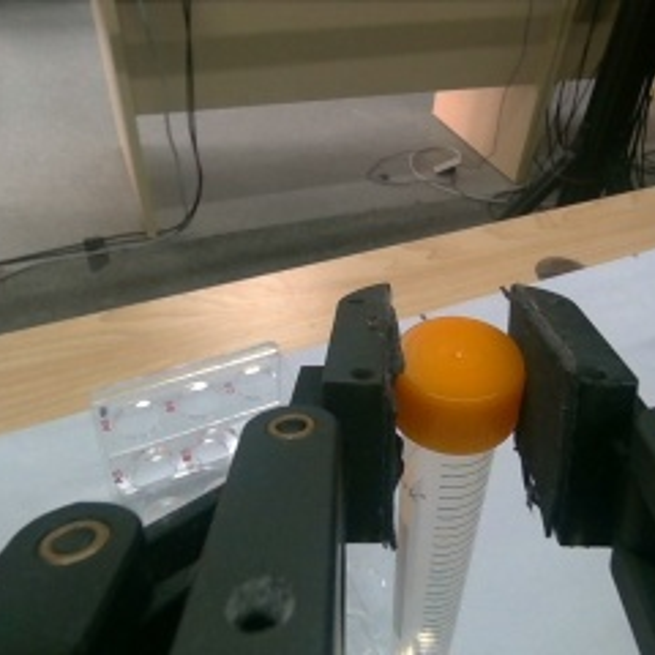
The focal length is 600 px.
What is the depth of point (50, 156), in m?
1.825
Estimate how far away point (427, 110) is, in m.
2.379
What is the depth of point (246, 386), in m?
0.246
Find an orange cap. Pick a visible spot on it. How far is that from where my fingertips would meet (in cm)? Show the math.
Where the fingertips would meet: pixel (442, 337), depth ~ 11.2 cm
Orange cap: pixel (459, 380), depth ~ 9.3 cm
Ahead = object depth - fingertip depth = 9.3 - 11.2 = -1.9 cm
Right of the fingertips ~ 0.1 cm
Down from the fingertips ~ 0.6 cm
Distance = sqrt(ahead**2 + right**2 + down**2) = sqrt((-1.9)**2 + 0.1**2 + 0.6**2) = 2.0 cm
